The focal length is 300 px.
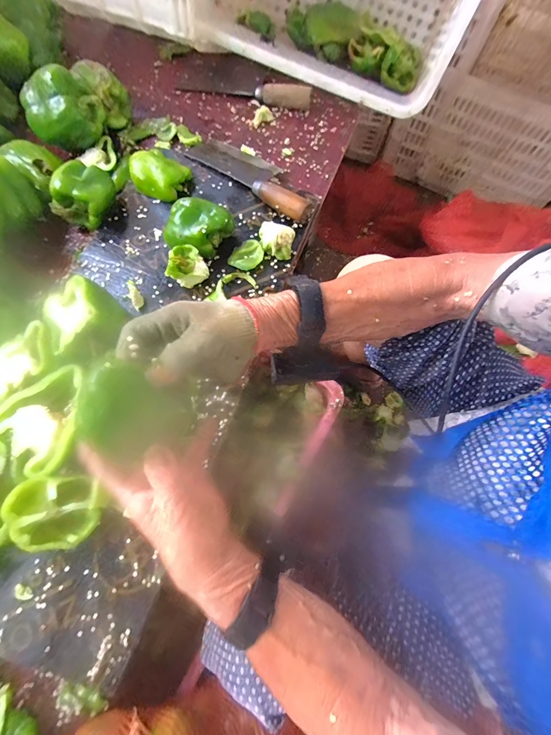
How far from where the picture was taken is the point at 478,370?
35.8cm

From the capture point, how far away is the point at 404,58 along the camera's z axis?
2.116ft

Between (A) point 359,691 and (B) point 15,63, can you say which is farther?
(B) point 15,63

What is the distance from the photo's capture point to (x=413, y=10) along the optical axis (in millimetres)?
664

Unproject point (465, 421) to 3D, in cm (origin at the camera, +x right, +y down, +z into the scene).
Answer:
(24.1, 6.8, 38.4)

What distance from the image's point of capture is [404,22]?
0.682 metres

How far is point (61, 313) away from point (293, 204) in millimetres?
351

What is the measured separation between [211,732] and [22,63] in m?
0.988

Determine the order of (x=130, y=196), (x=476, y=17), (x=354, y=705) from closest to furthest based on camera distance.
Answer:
1. (x=354, y=705)
2. (x=130, y=196)
3. (x=476, y=17)

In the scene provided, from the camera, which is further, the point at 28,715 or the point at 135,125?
the point at 135,125

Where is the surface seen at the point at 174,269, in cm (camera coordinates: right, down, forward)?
(-13.4, -12.9, 39.9)

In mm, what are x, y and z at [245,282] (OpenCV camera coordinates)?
(-44, -124, 441)

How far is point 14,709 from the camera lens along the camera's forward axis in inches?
11.98

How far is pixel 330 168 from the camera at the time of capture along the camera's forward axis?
532 millimetres

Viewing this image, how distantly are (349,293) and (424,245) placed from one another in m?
0.720

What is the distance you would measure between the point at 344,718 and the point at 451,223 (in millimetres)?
870

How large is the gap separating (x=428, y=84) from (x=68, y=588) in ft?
2.888

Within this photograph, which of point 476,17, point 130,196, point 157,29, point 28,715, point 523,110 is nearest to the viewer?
point 28,715

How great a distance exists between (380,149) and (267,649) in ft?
3.890

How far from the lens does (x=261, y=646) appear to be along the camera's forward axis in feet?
0.763

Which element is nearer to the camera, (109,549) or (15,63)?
(109,549)

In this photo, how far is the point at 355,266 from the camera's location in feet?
1.305

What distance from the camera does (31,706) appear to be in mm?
311
